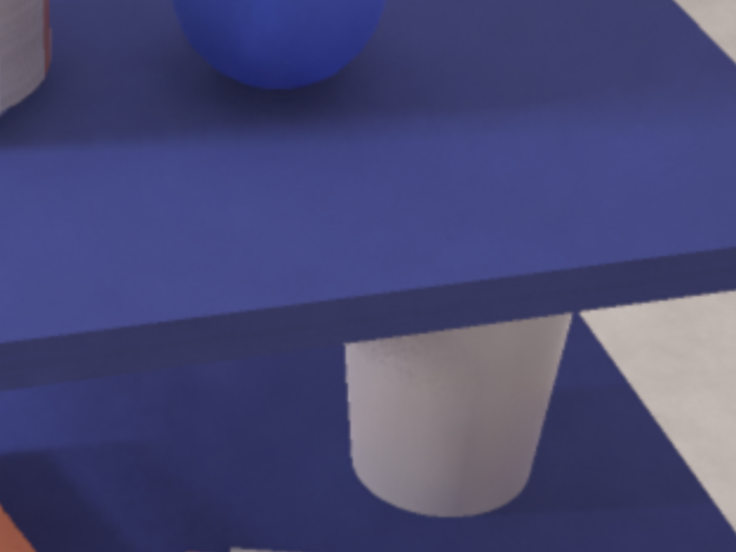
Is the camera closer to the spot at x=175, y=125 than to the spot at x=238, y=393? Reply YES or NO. YES
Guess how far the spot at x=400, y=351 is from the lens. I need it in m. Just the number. 0.626
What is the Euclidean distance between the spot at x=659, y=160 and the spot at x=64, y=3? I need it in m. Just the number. 0.175
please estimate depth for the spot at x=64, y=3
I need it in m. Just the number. 0.634
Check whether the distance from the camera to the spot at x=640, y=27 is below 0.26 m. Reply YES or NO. NO
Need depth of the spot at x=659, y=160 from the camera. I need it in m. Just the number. 0.579
